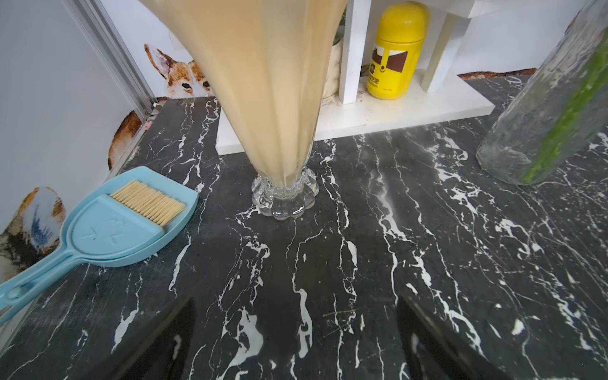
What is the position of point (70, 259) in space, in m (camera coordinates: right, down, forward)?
(-0.232, 0.071, 0.217)

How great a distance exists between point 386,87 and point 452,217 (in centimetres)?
22.6

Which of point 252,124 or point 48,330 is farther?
point 48,330

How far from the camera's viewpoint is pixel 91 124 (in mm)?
377

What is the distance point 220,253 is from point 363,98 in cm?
34.1

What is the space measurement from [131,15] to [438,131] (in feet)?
1.885

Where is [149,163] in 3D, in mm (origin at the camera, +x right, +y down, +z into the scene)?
(-239, -33, 345)

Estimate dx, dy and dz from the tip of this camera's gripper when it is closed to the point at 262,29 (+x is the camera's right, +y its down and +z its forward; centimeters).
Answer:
(-1.8, -12.4, 1.2)

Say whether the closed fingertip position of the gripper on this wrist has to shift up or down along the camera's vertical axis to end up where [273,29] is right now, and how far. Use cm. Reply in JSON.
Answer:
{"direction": "up", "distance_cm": 12.5}

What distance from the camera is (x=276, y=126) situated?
0.166 meters

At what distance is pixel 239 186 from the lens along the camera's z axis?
0.994 feet

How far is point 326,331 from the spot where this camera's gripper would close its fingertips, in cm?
12.6

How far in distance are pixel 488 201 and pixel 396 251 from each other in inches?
5.59

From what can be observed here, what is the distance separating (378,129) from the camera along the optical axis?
353 mm

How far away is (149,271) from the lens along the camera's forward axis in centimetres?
23.6

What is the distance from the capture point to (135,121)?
482 millimetres

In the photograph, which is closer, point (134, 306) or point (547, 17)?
point (134, 306)

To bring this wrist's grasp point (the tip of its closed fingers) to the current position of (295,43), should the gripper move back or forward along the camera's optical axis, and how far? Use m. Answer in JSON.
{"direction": "forward", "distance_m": 0.023}

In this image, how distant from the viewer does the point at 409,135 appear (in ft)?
1.133

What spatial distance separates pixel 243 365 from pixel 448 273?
21.2 cm

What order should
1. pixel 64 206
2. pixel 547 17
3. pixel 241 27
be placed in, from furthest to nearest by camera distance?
pixel 547 17 > pixel 64 206 > pixel 241 27

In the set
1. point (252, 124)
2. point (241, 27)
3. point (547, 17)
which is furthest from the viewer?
point (547, 17)

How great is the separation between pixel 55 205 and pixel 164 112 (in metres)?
0.225

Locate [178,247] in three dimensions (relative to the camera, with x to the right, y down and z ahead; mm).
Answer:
(-140, 69, 251)

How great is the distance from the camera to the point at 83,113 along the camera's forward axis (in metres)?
0.362

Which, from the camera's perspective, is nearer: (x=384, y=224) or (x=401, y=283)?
(x=401, y=283)

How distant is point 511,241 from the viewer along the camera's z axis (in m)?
0.232
